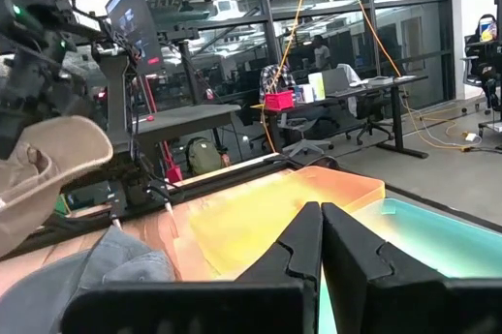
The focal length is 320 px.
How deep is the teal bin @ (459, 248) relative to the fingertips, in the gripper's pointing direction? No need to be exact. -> That'd be 19 centimeters.
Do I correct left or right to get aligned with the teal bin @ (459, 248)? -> Pretty sure it's right.
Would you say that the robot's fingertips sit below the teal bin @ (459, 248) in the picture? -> No.
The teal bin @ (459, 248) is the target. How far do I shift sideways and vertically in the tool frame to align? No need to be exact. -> It's 17 centimeters right and 16 centimeters down.
